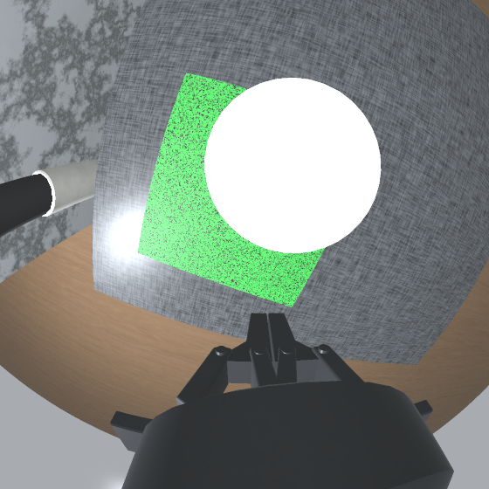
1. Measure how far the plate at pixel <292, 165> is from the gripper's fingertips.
approx. 24.1 centimeters
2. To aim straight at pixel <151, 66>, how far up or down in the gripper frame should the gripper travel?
up by 25.7 centimeters
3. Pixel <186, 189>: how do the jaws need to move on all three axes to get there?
left by 10.0 centimeters; up by 6.9 centimeters; forward by 22.9 centimeters
